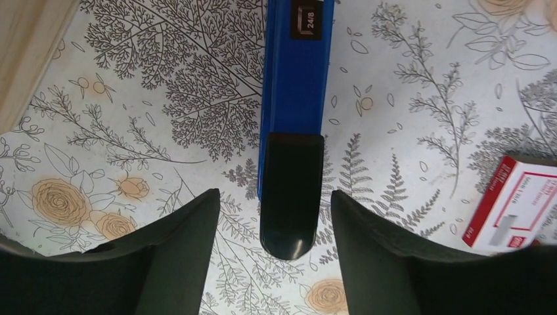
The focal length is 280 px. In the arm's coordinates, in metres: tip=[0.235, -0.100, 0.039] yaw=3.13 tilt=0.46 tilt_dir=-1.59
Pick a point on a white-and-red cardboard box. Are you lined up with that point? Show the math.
White-and-red cardboard box: at (519, 200)
Spot straight below the gripper: (275, 196)
Error right in the image ≈ 0.155 m
Error up in the image ≈ -0.016 m
Image right, in the arm's axes = (cos(yaw), sin(yaw)) = (cos(3.13), sin(3.13)) = (-1.000, 0.012)
Image up, in the arm's axes = (-sin(yaw), cos(yaw)) = (-0.012, -1.000)
Move = error right × image right + error up × image up = 0.155 × (-1.000, 0.012) + (-0.016) × (-0.012, -1.000) = (-0.155, 0.018) m
New position = tip + move = (0.235, -0.100) + (-0.155, 0.018) = (0.080, -0.082) m
Length of the move = √((-0.155)² + 0.018²) = 0.156 m
Lined up (within 0.02 m)? 0.156 ≥ 0.02, so no
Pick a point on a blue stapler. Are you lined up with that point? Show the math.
Blue stapler: at (298, 18)
Spot straight below the gripper: (275, 196)
Error right in the image ≈ 0.009 m
Error up in the image ≈ 0.084 m
Image right, in the arm's axes = (cos(yaw), sin(yaw)) = (cos(3.13), sin(3.13)) = (-1.000, 0.012)
Image up, in the arm's axes = (-sin(yaw), cos(yaw)) = (-0.012, -1.000)
Move = error right × image right + error up × image up = 0.009 × (-1.000, 0.012) + 0.084 × (-0.012, -1.000) = (-0.010, -0.084) m
New position = tip + move = (0.235, -0.100) + (-0.010, -0.084) = (0.225, -0.184) m
Length of the move = √((-0.010)² + (-0.084)²) = 0.085 m
Lined up (within 0.02 m)? 0.085 ≥ 0.02, so no
